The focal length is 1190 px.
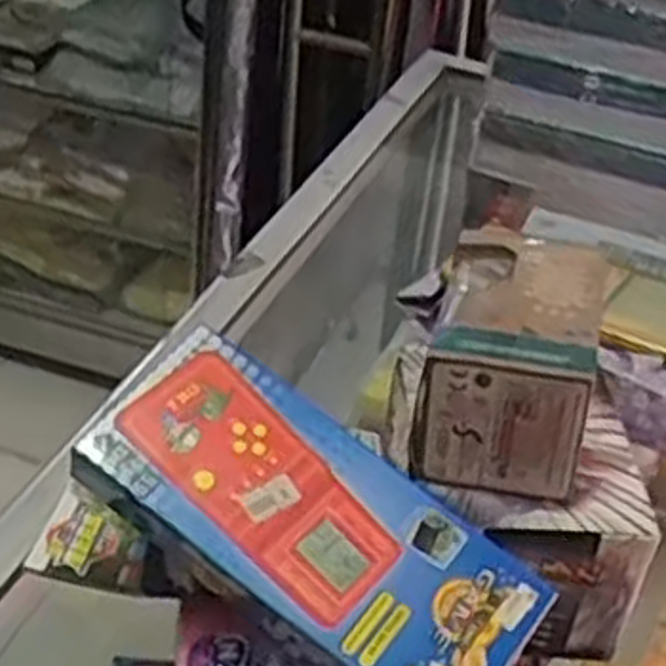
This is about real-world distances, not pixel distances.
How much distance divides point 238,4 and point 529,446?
113.0cm

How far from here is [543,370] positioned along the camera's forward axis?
0.453 m

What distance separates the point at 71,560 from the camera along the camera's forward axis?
0.483 meters

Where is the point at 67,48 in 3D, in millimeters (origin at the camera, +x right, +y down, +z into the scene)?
(-448, -477, 2042)

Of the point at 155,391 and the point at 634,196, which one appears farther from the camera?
the point at 634,196

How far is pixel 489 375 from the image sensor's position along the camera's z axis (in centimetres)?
45.6

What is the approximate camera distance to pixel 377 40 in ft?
4.972

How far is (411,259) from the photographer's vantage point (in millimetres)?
1209

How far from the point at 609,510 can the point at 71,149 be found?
1769 millimetres

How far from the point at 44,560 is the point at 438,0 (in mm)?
1144

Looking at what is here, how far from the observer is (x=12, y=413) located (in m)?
2.144

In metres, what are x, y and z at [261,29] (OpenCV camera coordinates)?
(-0.089, -0.375, 1.509)

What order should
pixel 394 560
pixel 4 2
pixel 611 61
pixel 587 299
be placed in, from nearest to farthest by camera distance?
pixel 394 560 < pixel 587 299 < pixel 611 61 < pixel 4 2

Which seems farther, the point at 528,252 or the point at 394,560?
the point at 528,252

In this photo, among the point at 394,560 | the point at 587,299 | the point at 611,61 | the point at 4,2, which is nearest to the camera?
the point at 394,560

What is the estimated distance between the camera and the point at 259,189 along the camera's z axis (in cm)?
166.3

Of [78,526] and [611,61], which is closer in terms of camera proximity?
[78,526]

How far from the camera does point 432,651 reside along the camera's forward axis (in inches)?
16.54

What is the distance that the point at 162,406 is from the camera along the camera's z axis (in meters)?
0.451

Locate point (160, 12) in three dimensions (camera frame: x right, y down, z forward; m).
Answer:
(-0.274, -0.508, 1.933)

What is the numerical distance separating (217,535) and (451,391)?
0.356 ft

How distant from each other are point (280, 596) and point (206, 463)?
0.057 m

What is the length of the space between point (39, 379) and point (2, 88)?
0.521 meters
